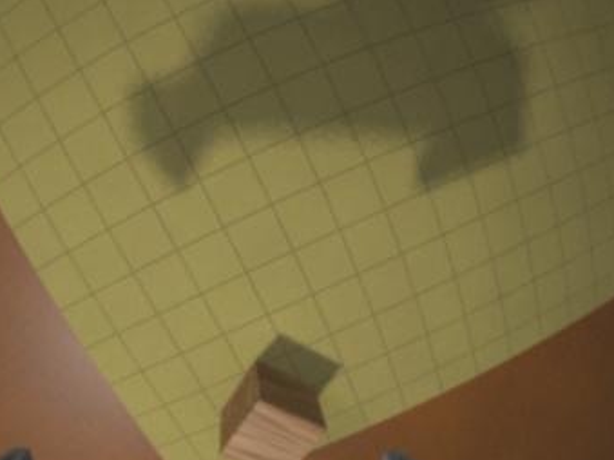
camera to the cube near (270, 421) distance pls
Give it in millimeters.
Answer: 189 mm
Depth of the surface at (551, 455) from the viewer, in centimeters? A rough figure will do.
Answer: 28 cm
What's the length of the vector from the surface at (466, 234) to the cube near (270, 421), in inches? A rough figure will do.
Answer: 5 in
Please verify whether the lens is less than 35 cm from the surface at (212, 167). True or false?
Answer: True
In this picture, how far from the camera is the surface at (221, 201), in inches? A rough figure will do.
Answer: 8 in
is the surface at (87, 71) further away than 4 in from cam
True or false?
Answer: True
